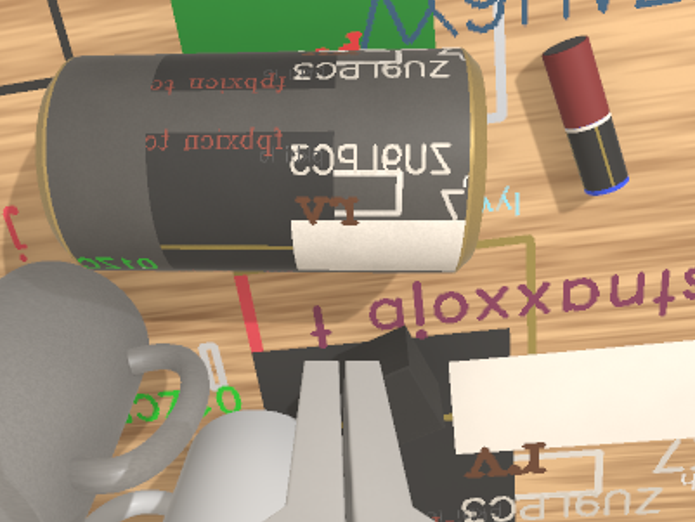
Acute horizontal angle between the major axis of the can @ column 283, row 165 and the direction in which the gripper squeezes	1°
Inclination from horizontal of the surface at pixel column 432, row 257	37°
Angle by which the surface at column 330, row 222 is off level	12°
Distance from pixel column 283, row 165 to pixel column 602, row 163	11cm
